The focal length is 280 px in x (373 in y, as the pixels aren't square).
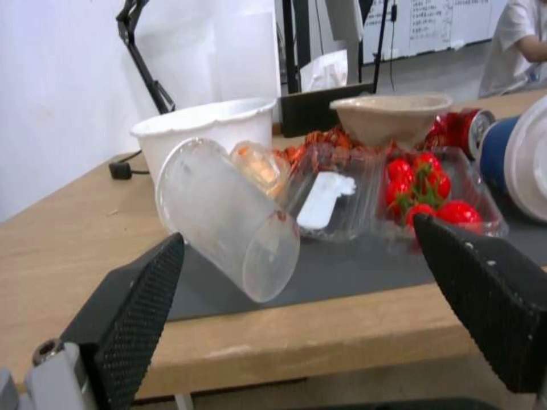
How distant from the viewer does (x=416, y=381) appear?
1.012 metres

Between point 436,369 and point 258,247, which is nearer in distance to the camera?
point 258,247

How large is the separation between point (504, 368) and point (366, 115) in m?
0.398

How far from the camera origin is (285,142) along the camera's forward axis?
2.202ft

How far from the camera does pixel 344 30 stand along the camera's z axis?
4.378ft

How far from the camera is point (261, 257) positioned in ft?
0.668

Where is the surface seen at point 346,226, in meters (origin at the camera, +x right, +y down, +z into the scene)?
(0.070, 0.011, 0.277)

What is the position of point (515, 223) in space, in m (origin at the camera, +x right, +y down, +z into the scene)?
(0.227, 0.008, 0.260)

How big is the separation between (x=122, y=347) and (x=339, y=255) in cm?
21.0

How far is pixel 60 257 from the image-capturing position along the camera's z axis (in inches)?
13.37

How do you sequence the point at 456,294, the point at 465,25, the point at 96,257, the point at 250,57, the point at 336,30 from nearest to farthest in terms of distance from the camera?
the point at 456,294 → the point at 96,257 → the point at 250,57 → the point at 336,30 → the point at 465,25

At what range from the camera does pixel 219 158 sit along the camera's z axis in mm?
262

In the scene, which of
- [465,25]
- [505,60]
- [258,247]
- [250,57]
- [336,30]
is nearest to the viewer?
[258,247]

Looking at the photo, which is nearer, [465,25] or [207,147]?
[207,147]

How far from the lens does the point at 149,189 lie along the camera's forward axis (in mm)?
494

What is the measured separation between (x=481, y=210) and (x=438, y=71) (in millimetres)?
3015

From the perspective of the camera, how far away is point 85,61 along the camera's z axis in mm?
712

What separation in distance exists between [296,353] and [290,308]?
0.104ft

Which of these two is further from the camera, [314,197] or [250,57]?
[250,57]

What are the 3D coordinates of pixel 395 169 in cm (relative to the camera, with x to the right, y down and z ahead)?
(14.9, -3.9, 34.5)

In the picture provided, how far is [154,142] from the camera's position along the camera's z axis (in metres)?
0.353

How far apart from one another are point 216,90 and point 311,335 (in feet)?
2.175

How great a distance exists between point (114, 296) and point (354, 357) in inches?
6.16
